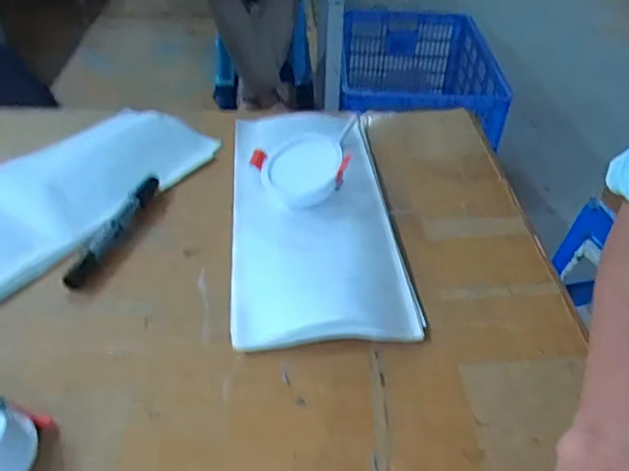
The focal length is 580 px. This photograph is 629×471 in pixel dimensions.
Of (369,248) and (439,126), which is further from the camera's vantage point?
(439,126)

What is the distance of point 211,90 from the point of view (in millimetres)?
2424

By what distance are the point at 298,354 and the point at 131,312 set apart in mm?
125

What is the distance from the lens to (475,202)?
1.733ft

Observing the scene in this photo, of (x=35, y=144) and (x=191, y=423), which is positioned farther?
(x=35, y=144)

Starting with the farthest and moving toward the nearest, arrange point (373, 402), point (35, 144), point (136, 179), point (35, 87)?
point (35, 87) → point (35, 144) → point (136, 179) → point (373, 402)

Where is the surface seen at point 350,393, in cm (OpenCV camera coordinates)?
(2.3, 10.1, 37.1)

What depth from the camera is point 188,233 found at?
485 millimetres

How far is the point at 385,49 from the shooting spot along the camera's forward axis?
223.3cm

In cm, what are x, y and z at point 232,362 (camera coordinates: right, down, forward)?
(-5.3, 8.4, 38.1)

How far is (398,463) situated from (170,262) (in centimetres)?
23.4

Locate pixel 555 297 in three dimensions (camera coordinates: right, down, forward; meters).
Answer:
(0.185, 0.048, 0.437)

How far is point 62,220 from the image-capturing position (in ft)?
1.609

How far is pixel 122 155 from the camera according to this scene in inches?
20.96

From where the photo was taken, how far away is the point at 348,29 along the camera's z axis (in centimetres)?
208.0

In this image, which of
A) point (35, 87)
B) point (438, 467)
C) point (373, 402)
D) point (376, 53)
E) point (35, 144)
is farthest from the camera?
point (376, 53)

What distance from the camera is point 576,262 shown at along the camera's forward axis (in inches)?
43.51

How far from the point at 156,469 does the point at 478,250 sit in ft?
0.977

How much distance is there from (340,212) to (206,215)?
11.6 centimetres

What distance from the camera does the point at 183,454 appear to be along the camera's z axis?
32.8 centimetres

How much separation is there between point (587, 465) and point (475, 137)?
0.435 metres

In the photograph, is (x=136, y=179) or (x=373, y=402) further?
(x=136, y=179)

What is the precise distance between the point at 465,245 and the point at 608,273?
161 mm
